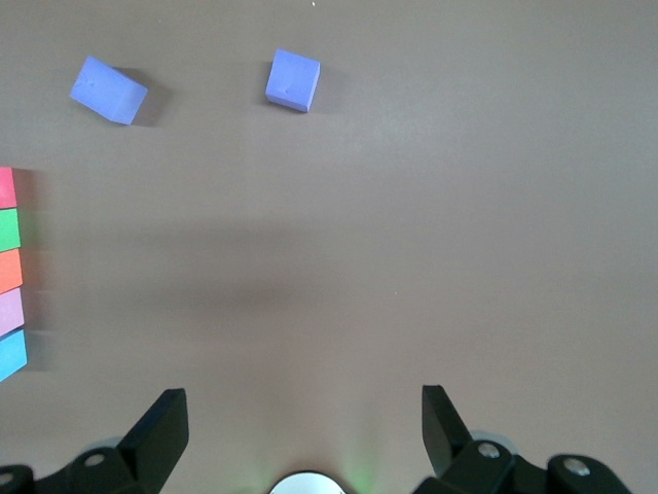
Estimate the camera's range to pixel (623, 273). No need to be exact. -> 26 in
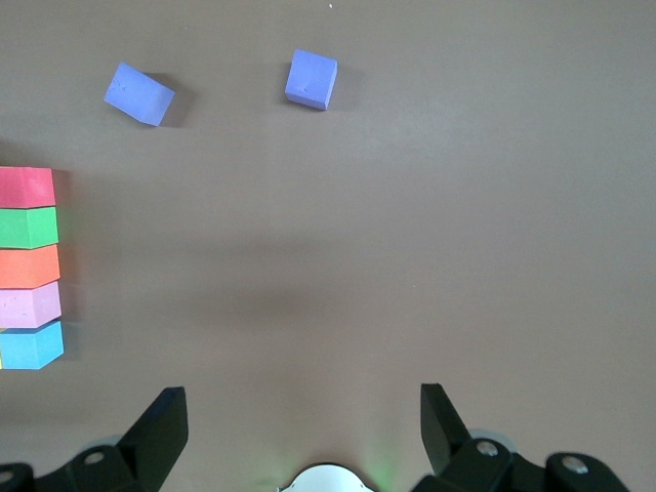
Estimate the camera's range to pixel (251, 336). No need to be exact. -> 27 in
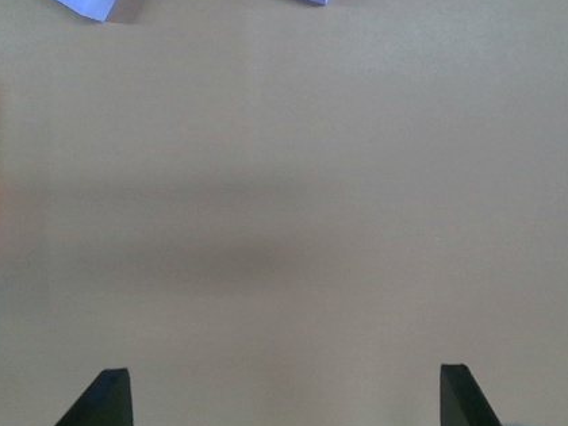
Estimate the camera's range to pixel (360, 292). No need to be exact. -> 27 in
